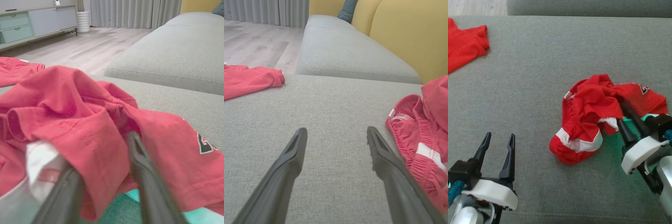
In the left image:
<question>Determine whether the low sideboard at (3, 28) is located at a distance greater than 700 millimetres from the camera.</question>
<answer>Yep</answer>
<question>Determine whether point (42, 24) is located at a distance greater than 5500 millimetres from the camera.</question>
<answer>Nope</answer>
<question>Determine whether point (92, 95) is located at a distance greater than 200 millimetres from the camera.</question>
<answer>Nope</answer>
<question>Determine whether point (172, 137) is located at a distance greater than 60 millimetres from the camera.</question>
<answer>Yep</answer>
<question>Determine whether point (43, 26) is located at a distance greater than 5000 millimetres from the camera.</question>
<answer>Nope</answer>
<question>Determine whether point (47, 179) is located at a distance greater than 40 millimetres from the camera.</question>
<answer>Yep</answer>
